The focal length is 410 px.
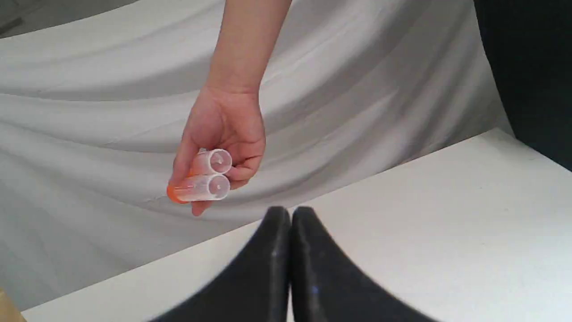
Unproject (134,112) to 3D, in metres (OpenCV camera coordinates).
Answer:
(-0.479, -0.077, 1.256)

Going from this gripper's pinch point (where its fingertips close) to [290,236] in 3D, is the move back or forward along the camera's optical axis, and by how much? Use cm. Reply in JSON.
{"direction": "back", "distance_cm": 2.3}

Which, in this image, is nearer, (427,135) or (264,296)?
(264,296)

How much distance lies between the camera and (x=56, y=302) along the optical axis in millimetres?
770

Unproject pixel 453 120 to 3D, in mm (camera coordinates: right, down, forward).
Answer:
(516, -53, 1296)

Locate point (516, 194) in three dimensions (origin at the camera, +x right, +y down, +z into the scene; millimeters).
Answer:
(279, 70, 506)

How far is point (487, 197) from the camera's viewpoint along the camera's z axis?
0.522 meters

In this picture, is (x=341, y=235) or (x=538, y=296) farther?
(x=341, y=235)

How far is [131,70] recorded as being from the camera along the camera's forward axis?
48.20 inches

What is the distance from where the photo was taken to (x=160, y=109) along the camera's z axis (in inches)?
49.26

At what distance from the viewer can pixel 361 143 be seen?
1.311 metres

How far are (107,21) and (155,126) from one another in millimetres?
338

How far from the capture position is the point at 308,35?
118.0 centimetres

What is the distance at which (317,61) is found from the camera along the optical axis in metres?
1.195

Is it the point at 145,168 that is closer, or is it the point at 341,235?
the point at 341,235

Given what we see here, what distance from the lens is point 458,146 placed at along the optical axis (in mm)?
672

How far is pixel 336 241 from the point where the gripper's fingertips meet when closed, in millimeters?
462

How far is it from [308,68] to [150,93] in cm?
48.2

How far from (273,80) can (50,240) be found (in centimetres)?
92.2

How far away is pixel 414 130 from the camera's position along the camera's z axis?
130.3 cm

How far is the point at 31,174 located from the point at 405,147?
1.200 metres

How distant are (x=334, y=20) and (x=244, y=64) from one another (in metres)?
0.814

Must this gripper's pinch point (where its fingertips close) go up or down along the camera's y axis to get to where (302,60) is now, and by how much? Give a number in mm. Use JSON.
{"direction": "up", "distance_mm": 255}

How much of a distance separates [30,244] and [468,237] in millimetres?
1420

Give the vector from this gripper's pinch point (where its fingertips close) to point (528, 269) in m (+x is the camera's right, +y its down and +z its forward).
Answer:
(0.232, 0.099, 0.279)

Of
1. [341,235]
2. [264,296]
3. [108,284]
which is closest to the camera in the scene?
[264,296]

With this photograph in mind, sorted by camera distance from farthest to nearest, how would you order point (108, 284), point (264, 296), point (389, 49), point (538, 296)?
1. point (389, 49)
2. point (108, 284)
3. point (538, 296)
4. point (264, 296)
